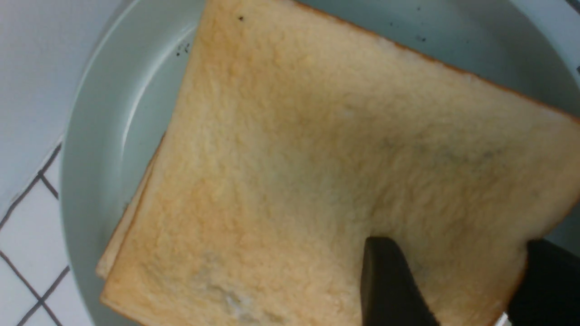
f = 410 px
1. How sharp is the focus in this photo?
Somewhat soft and blurry
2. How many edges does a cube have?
A cube has twelve edges.
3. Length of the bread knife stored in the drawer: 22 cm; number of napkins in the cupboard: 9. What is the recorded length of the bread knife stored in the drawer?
The recorded length of the bread knife is 22 cm.
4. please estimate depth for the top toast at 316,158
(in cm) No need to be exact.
Depth: 11cm.
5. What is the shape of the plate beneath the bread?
Round
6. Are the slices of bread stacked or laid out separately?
The slices are stacked one on top of the other.
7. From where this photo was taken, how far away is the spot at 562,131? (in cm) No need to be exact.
I'd say 10cm.
